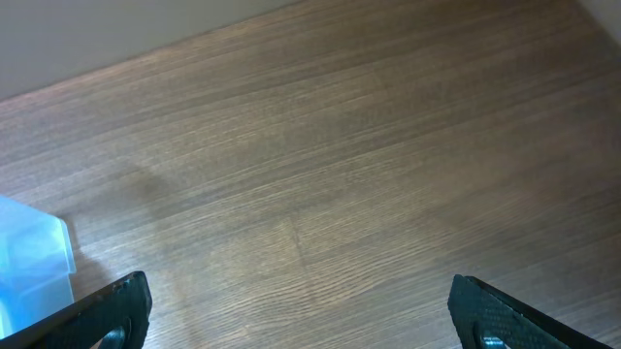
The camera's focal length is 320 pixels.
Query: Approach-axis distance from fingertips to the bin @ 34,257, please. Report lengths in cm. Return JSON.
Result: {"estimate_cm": 14.7}
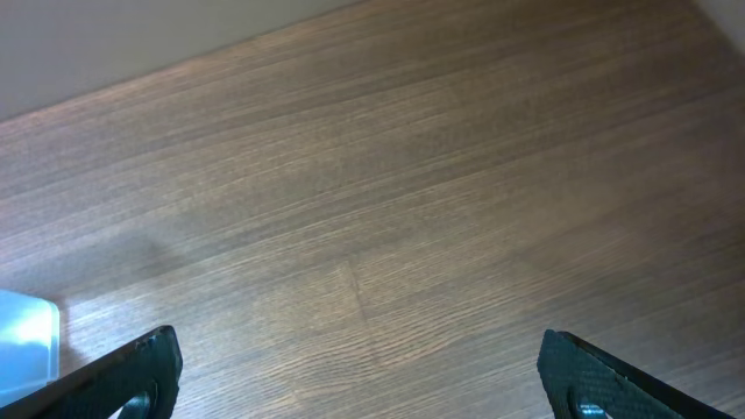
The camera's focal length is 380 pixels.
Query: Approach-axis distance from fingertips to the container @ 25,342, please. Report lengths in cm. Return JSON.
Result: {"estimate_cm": 15.7}
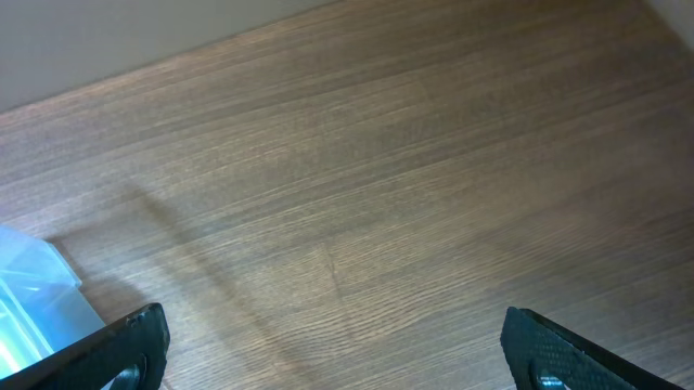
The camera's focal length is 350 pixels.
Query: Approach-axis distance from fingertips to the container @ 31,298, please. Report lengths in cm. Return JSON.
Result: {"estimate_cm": 14.2}
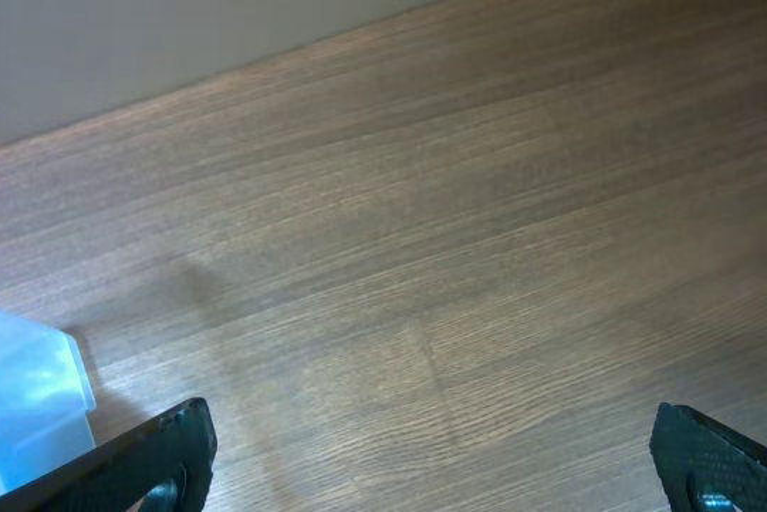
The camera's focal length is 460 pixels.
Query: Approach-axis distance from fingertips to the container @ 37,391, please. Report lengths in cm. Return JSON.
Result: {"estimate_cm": 16.8}
